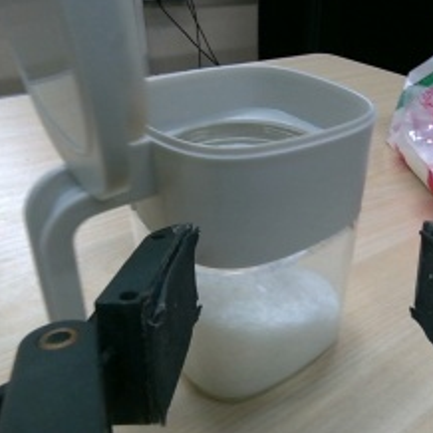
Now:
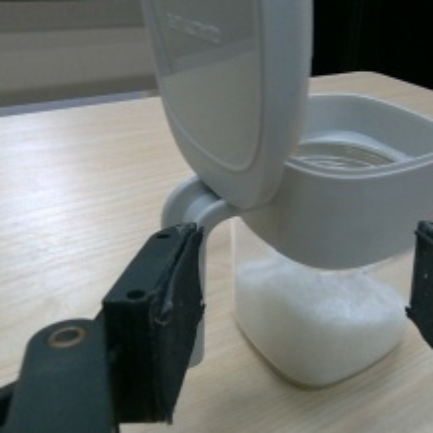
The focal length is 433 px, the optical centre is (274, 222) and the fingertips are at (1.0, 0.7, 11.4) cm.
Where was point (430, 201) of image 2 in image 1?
[348, 180]
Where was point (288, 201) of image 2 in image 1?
[171, 190]
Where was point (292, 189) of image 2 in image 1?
[173, 175]
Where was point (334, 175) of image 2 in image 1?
[218, 156]
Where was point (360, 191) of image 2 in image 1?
[257, 173]
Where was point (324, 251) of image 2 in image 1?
[226, 246]
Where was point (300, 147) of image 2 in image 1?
[211, 128]
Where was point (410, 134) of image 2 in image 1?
[325, 105]
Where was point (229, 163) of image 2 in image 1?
[78, 148]
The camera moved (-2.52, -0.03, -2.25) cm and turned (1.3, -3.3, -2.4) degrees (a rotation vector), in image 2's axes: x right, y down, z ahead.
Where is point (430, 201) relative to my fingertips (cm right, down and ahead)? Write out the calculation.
In image 1: (348, 180)
Lens distortion: small
With the camera's turn undone = (348, 180) rotated by (-1.3, 3.3, 2.4) degrees = (375, 193)
Shift in x = 375 - 430 = -55 px
Pixels from centre = 375 - 274 = 101 px
Depth = (focal length * move right - pixels from centre * move ahead) / shift = (433 * (-2.52) - 101 * (-2.25)) / (-55) = (-1091.16 - (-227.25)) / (-55) = -863.91 / (-55) = 15.7 cm
Right of the camera = (x - centre x) * depth / focal length = (430 - 274) * 15.7 / 433 = 5.7 cm
Down from the camera = (y - centre y) * depth / focal length = (201 - 222) * 15.7 / 433 = -0.8 cm
From the fingertips = (right, down, depth) - fingertips = (5.7, -0.8, 15.7) - (1.0, 0.7, 11.4) = (4.7, -1.5, 4.3) cm
If I closed now, would that point be between the fingertips? no
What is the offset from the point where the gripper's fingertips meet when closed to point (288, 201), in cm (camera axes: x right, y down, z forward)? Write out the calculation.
In image 1: (171, 190)
Lens distortion: small
With the camera's turn undone = (171, 190) rotated by (-1.3, 3.3, 2.4) degrees = (198, 196)
Shift in x = 198 - 288 = -90 px
Pixels from centre = 198 - 274 = -76 px
Depth = (focal length * move right - pixels from centre * move ahead) / shift = (433 * (-2.52) - (-76) * (-2.25)) / (-90) = (-1091.16 - 171) / (-90) = -1262.16 / (-90) = 14.0 cm
Right of the camera = (x - centre x) * depth / focal length = (288 - 274) * 14.0 / 433 = 0.5 cm
Down from the camera = (y - centre y) * depth / focal length = (201 - 222) * 14.0 / 433 = -0.7 cm
From the fingertips = (right, down, depth) - fingertips = (0.5, -0.7, 14.0) - (1.0, 0.7, 11.4) = (-0.5, -1.4, 2.6) cm
If I closed now, would that point be between the fingertips? no
